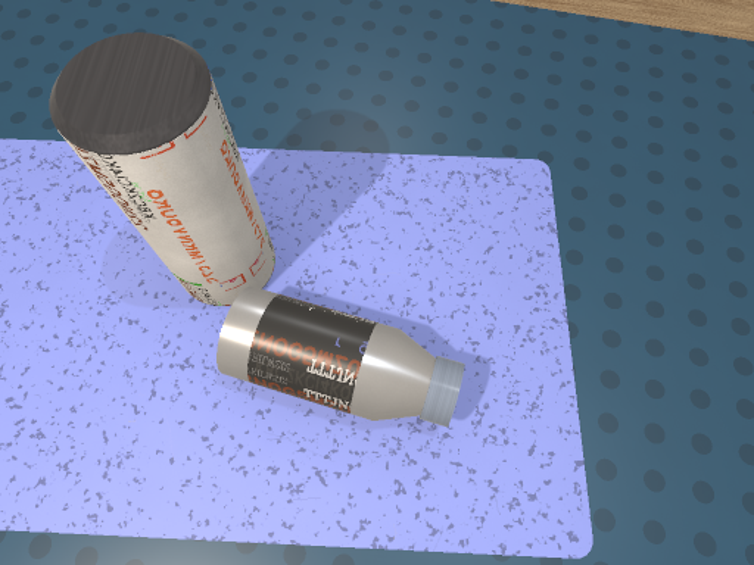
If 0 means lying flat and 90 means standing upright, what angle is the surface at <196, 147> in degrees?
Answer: Around 90°.
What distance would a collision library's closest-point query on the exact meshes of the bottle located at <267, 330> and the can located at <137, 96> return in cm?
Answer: Around 0.7 centimetres.
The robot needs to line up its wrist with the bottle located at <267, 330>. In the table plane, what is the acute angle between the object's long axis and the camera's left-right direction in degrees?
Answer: Around 17°.
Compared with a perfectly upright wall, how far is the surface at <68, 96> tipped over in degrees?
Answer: Around 90°.
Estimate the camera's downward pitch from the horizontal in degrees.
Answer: Around 65°.
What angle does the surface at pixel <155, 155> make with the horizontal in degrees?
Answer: Around 89°.
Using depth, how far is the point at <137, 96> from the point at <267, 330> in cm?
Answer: Around 10.6 centimetres.
